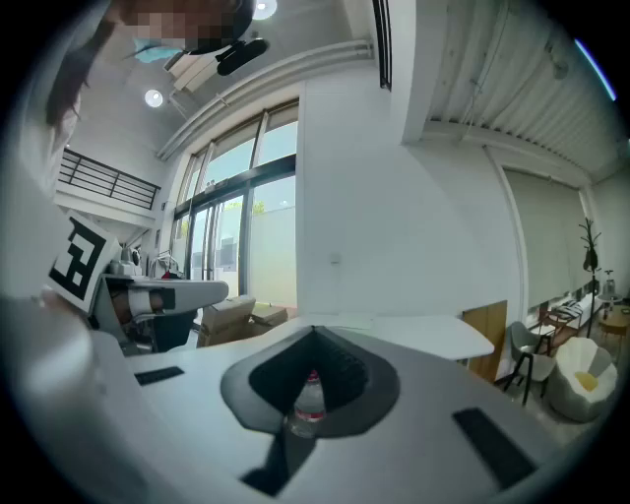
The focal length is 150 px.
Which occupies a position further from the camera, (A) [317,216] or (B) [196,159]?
(B) [196,159]

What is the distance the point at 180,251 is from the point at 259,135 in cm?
291.3

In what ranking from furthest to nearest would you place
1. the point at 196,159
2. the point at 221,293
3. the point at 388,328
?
the point at 196,159 → the point at 388,328 → the point at 221,293

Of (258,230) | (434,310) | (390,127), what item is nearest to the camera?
(434,310)

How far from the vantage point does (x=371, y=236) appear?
1.222 meters

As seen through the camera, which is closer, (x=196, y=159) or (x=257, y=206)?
(x=257, y=206)

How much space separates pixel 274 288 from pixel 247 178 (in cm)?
177.3

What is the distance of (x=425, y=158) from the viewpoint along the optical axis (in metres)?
1.143

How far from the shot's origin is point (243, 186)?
2186 millimetres

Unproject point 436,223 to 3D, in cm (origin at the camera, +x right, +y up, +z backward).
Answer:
(102.3, 24.5, -106.2)

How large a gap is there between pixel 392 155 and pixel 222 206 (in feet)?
8.815

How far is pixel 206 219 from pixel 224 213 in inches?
20.76

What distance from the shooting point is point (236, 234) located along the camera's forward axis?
209.3 centimetres

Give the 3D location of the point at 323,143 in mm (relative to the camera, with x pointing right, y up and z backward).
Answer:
(67, 1281, -1505)

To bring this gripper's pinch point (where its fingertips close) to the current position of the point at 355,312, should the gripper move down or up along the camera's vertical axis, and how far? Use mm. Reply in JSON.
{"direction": "down", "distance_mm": 454}

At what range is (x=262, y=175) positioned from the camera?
2034mm

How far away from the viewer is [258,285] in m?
1.902

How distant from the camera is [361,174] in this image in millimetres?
1319

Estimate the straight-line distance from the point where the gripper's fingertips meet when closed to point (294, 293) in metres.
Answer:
1.695

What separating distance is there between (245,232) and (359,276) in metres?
1.684

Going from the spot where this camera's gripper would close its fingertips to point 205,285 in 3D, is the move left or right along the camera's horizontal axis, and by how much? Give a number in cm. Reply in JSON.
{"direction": "left", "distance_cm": 11.8}

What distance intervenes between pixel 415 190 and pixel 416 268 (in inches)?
27.71

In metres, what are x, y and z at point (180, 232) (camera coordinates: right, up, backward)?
(-3.147, 0.450, -2.669)

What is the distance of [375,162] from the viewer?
4.237 feet

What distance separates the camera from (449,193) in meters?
1.046

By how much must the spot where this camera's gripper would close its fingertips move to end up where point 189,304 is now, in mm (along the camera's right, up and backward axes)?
(-125, -1, -13)

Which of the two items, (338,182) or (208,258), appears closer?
(338,182)
